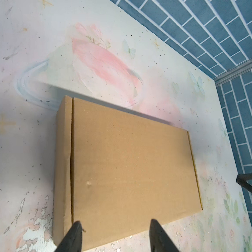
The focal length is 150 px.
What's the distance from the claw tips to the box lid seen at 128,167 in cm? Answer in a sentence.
The fingertips are 11.9 centimeters from the box lid seen at 128,167.
